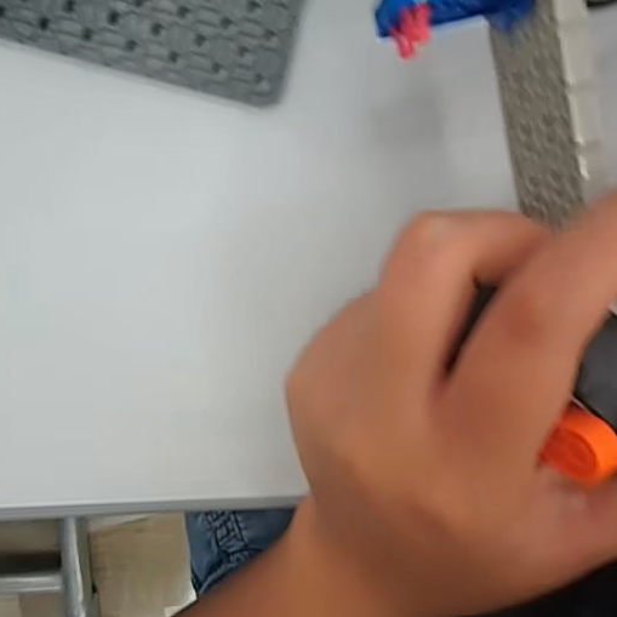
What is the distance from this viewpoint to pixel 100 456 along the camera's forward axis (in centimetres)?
44.2

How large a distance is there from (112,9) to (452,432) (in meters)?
0.157

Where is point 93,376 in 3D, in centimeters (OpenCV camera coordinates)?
(-14.0, 4.6, 44.3)

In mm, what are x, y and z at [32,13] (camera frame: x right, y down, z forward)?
(-79, -83, 203)

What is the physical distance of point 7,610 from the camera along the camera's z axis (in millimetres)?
890

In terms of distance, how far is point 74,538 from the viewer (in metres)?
0.852

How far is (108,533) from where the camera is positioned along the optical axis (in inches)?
35.11

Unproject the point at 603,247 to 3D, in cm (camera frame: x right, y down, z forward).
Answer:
(5.2, -1.0, 12.0)

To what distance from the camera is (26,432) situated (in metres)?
0.405

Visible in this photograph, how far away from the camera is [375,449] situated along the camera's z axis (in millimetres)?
142

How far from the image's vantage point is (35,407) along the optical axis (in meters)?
0.409

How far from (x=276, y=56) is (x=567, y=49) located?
0.090m

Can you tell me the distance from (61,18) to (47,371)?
0.264 meters

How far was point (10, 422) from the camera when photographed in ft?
1.300

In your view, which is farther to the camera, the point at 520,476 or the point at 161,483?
the point at 161,483

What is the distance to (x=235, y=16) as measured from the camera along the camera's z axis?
204 millimetres

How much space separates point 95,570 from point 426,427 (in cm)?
86.5

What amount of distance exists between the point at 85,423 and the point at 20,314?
8.2 centimetres
